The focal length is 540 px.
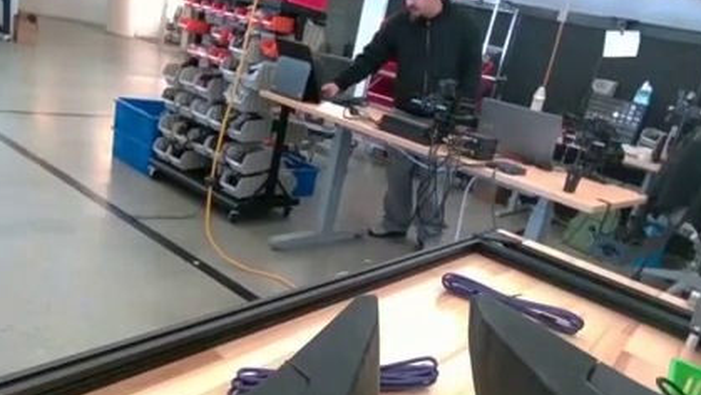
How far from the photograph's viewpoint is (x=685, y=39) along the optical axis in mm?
4389

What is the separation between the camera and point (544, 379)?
0.069m

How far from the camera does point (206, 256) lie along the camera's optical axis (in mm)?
2679

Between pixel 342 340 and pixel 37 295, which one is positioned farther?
pixel 37 295

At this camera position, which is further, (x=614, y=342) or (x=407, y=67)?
(x=407, y=67)

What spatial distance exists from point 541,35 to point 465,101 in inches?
114.70

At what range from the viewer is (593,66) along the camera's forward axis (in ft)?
15.547

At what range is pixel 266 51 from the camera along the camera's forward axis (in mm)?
2937

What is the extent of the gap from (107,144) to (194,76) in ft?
3.972

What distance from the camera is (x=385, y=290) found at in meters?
0.615

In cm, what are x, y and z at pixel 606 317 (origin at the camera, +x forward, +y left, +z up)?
(67.1, -33.0, -15.4)

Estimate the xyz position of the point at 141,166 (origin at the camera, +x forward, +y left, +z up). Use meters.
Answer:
(3.706, 1.390, 0.201)

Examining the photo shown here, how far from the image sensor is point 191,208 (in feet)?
10.686

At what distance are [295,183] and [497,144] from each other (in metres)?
1.609

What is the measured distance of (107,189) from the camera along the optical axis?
128.26 inches

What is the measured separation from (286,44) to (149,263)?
1297mm

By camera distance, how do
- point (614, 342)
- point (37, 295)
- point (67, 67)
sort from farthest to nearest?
point (67, 67) → point (37, 295) → point (614, 342)

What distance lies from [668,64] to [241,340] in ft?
16.329

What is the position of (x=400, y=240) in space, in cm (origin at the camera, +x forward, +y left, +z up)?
(347.9, -32.8, -27.8)

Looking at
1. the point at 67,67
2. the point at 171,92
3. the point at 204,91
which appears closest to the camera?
the point at 204,91

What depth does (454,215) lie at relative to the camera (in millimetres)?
2726

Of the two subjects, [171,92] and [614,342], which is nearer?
[614,342]

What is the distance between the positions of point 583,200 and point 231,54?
6.987ft
